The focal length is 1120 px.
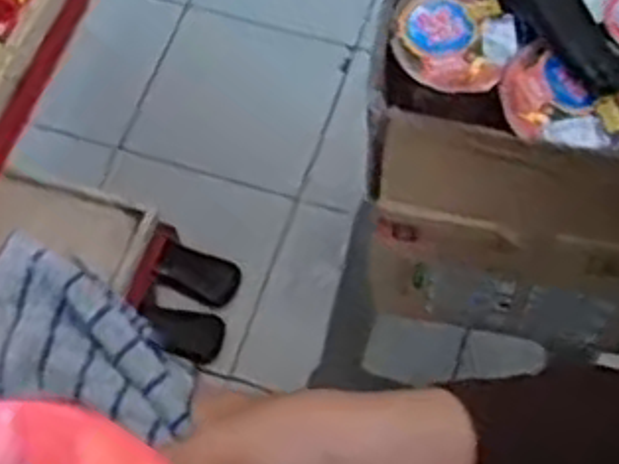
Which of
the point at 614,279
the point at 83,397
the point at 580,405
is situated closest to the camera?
the point at 83,397

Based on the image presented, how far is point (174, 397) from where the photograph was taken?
0.417m

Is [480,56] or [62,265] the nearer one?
[62,265]

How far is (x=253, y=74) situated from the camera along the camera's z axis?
6.079ft

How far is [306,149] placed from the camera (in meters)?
1.766

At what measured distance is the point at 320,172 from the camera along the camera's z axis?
1.746 m

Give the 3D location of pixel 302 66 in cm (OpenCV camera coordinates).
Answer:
(-1.2, -27.6, 184.7)

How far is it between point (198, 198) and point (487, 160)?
0.945 m

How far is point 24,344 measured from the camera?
405mm

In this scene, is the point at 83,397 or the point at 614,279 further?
the point at 614,279

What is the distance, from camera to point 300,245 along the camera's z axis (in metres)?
1.687

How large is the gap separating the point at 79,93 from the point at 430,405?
1.469m

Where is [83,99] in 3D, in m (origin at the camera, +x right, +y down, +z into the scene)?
(-0.366, -0.214, 1.797)

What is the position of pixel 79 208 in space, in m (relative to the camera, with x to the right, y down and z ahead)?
(-0.234, -0.024, 1.137)

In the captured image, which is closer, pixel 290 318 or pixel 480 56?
pixel 480 56

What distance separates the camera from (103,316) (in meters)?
0.417

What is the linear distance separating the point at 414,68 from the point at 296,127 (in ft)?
3.009

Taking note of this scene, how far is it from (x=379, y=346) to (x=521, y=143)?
1.911 ft

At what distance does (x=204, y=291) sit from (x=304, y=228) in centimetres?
17.9

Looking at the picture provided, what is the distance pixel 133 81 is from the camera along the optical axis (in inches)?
71.59

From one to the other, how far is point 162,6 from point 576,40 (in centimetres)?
119.0

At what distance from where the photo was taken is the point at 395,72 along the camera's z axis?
2.855ft

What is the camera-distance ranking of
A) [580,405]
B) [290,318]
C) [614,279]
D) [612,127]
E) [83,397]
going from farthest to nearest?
1. [290,318]
2. [614,279]
3. [612,127]
4. [580,405]
5. [83,397]
